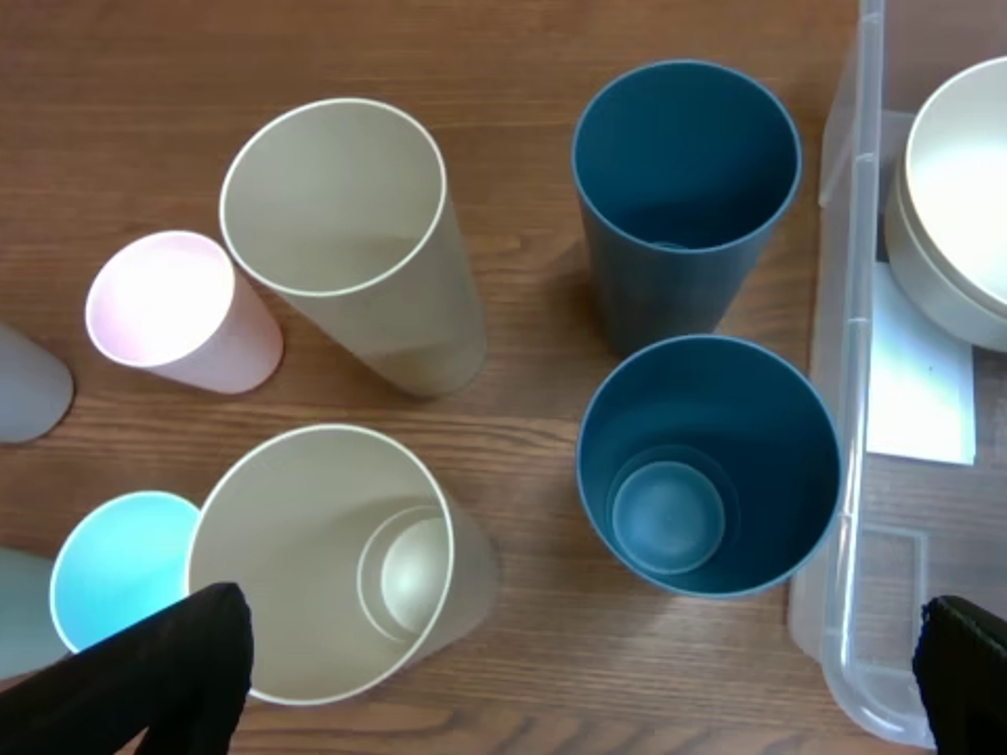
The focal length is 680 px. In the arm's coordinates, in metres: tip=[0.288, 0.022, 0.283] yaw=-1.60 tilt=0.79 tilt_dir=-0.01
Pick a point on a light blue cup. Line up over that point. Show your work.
Light blue cup: at (118, 573)
Spot straight below the gripper: (598, 617)
Gap right in the picture ≈ -0.239 m
Gap up in the picture ≈ 0.017 m
Picture right, in the arm's axes = (cos(yaw), sin(yaw)) = (cos(-1.60), sin(-1.60)) = (-0.029, -1.000)
Picture up, in the arm's axes = (-sin(yaw), cos(yaw)) = (1.000, -0.029)
Move = gap right * picture right + gap up * picture up = -0.239 * (-0.029, -1.000) + 0.017 * (1.000, -0.029) = (0.024, 0.239) m
Goal = tip + move = (0.288, 0.022) + (0.024, 0.239) = (0.312, 0.261) m
Distance to move = sqrt(0.024^2 + 0.239^2) = 0.240 m
Lined up before the move (within 0.02 m)? 0.240 >= 0.02, so no
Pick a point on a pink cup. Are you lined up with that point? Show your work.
Pink cup: at (179, 321)
Spot straight below the gripper: (598, 617)
Gap right in the picture ≈ -0.227 m
Gap up in the picture ≈ 0.148 m
Picture right, in the arm's axes = (cos(yaw), sin(yaw)) = (cos(-1.60), sin(-1.60)) = (-0.029, -1.000)
Picture up, in the arm's axes = (-sin(yaw), cos(yaw)) = (1.000, -0.029)
Move = gap right * picture right + gap up * picture up = -0.227 * (-0.029, -1.000) + 0.148 * (1.000, -0.029) = (0.155, 0.223) m
Goal = tip + move = (0.288, 0.022) + (0.155, 0.223) = (0.443, 0.245) m
Distance to move = sqrt(0.155^2 + 0.223^2) = 0.272 m
Lined up (within 0.02 m)? 0.272 >= 0.02, so no
